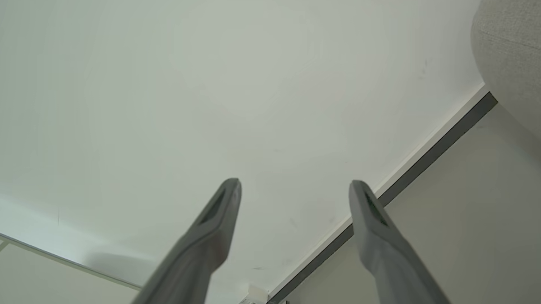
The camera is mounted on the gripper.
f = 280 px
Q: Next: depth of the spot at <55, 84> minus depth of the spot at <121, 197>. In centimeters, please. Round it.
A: -18
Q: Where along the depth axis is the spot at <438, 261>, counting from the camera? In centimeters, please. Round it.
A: 56
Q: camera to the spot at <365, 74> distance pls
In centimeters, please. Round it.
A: 61
